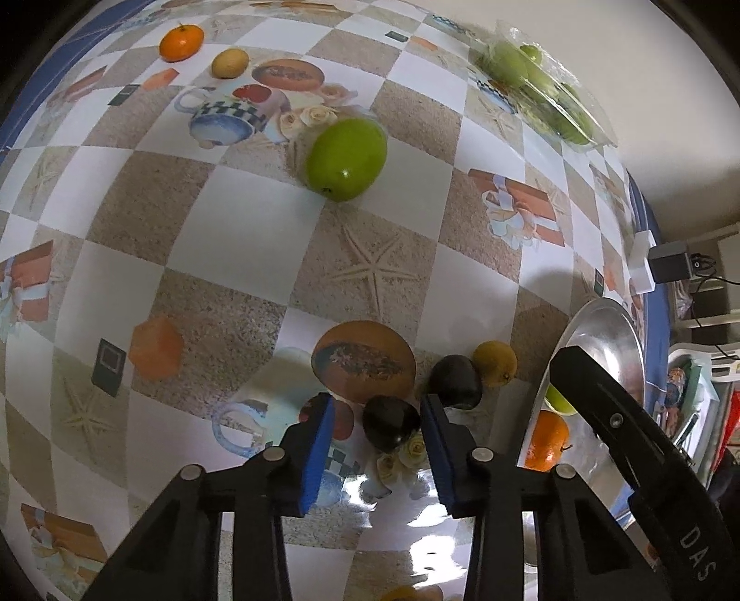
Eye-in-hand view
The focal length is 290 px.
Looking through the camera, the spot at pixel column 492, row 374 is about 13.9 cm away.
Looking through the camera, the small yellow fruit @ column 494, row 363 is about 13.8 cm away.
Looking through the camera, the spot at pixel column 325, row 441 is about 9.5 cm away.
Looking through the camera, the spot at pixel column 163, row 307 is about 10.6 cm away.
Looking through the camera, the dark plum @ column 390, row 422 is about 11.8 cm away.
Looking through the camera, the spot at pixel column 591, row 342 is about 19.6 cm away.
